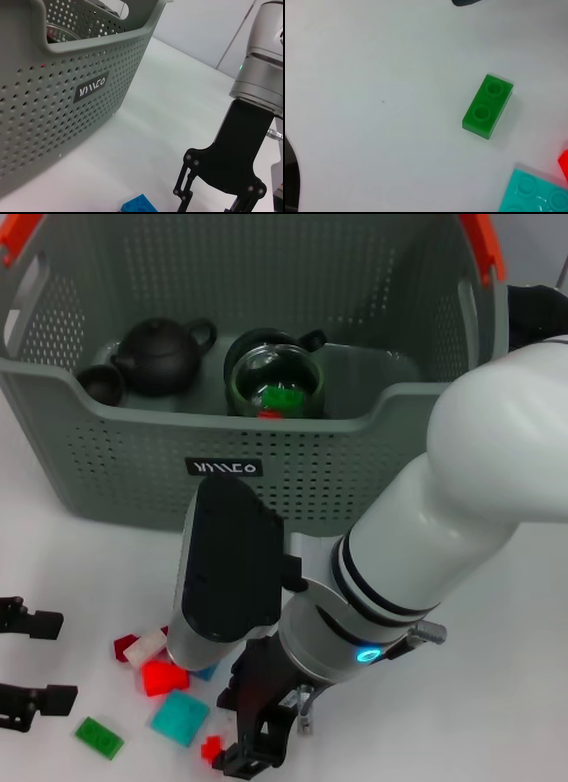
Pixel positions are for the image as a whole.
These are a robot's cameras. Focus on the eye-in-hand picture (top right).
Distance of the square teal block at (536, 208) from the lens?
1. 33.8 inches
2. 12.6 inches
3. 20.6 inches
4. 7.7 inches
4.
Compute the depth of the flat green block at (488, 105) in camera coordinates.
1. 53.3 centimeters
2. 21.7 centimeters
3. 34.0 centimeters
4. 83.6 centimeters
2.
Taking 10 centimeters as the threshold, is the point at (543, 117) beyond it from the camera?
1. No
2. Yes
2.
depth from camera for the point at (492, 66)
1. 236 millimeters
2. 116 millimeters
1.
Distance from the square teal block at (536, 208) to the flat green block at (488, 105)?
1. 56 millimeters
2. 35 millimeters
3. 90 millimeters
1.
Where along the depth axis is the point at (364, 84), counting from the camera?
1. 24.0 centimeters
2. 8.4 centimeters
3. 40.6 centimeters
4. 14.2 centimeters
1.
